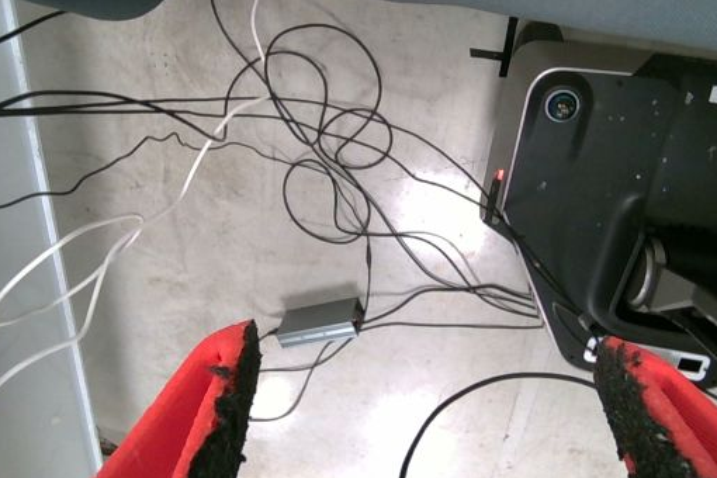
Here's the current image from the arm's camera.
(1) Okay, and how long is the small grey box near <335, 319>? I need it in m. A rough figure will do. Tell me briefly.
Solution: The real-world length of the small grey box near <335, 319> comes to approximately 0.2 metres.
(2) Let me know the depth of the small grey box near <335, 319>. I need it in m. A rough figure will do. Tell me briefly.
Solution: In this image, the depth of the small grey box near <335, 319> is roughly 1.4 metres.
